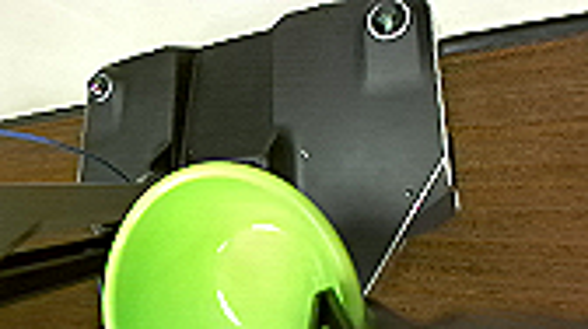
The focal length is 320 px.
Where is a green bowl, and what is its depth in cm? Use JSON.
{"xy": [229, 253], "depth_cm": 17.7}
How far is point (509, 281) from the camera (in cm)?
57.2
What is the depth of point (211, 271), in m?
0.18
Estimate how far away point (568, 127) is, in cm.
57.0
